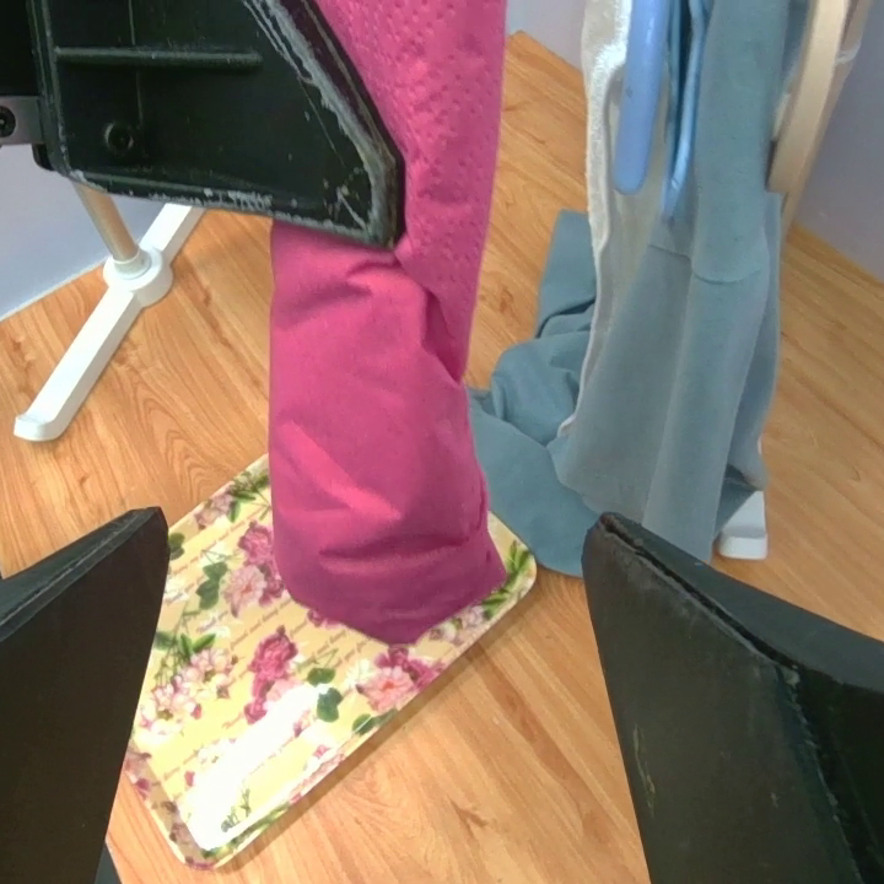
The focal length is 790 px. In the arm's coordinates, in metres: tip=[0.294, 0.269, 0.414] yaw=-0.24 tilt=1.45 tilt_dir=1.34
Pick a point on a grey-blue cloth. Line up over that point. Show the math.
Grey-blue cloth: at (680, 468)
Where the gripper would land: (458, 816)
Offset right in the image ≈ 0.105 m
Offset up in the image ≈ 0.095 m
Image right, in the arm's axes = (cos(yaw), sin(yaw)) = (cos(-0.24), sin(-0.24)) = (0.971, -0.238)
Image up, in the arm's axes = (-sin(yaw), cos(yaw)) = (0.238, 0.971)
Move = offset right × image right + offset up × image up = 0.105 × (0.971, -0.238) + 0.095 × (0.238, 0.971) = (0.125, 0.067) m
New position = tip + move = (0.294, 0.269) + (0.125, 0.067) = (0.419, 0.336) m
Distance to move = √(0.125² + 0.067²) = 0.142 m
Lined up before the move (within 0.02 m)? 0.142 ≥ 0.02, so no
